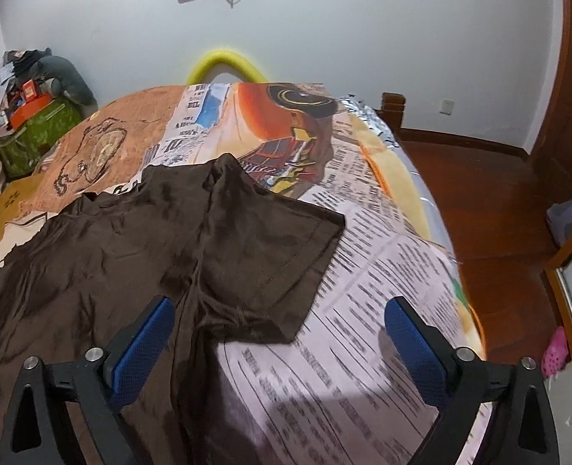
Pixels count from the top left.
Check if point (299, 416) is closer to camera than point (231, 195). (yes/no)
yes
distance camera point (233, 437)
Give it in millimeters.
approx. 113 millimetres
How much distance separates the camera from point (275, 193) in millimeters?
approx. 229 millimetres
